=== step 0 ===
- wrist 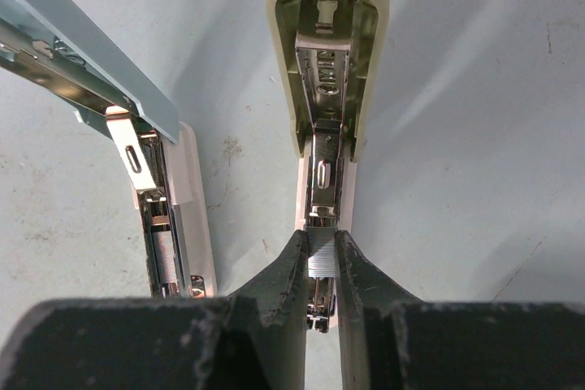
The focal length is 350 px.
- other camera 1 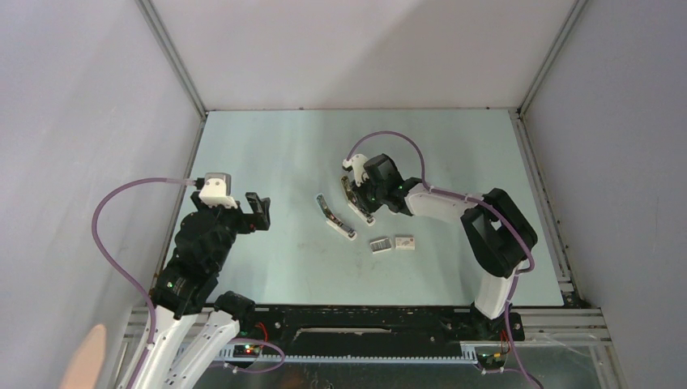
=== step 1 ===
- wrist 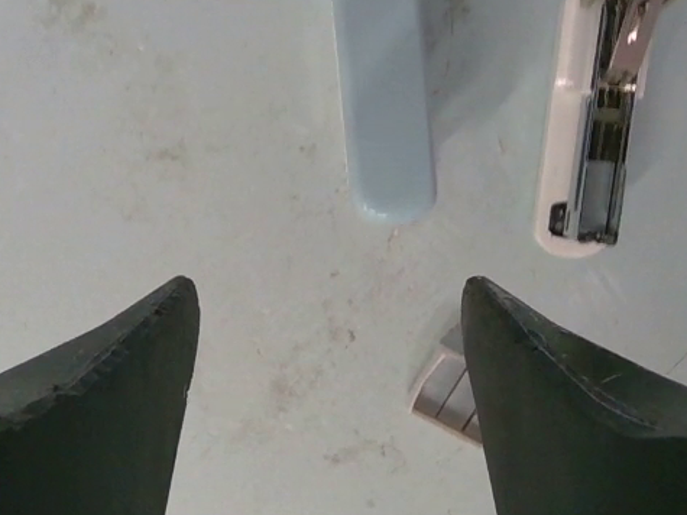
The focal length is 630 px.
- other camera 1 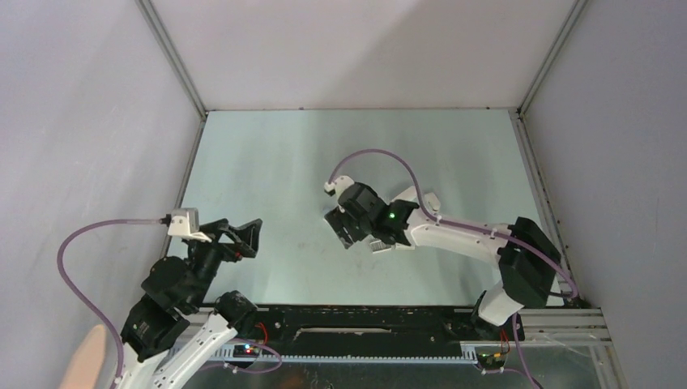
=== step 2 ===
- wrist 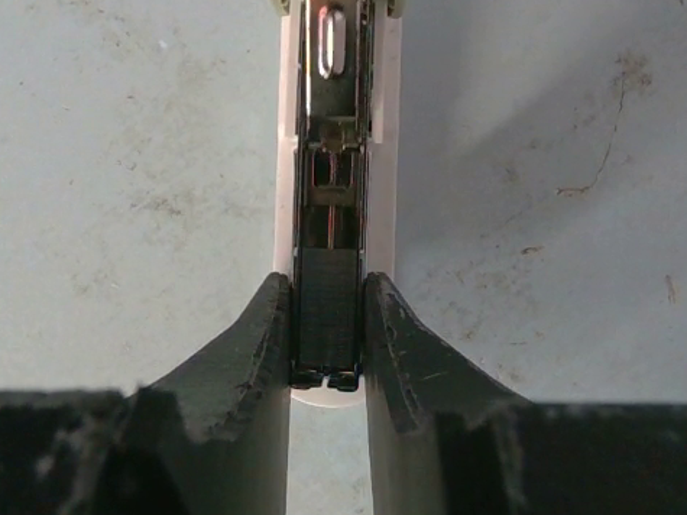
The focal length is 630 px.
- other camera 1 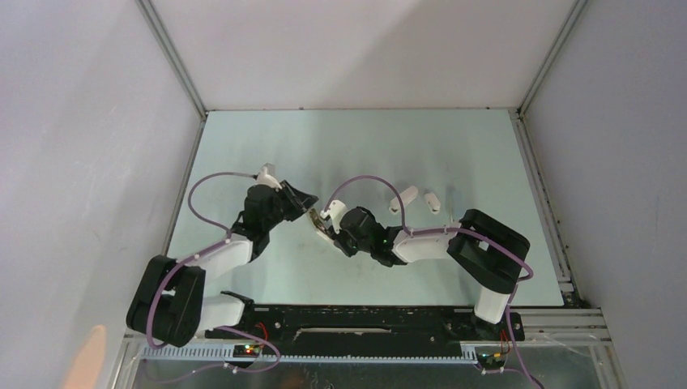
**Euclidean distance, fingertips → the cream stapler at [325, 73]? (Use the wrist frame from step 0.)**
73 millimeters in a straight line.

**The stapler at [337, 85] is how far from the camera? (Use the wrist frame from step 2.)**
127 millimeters or so.

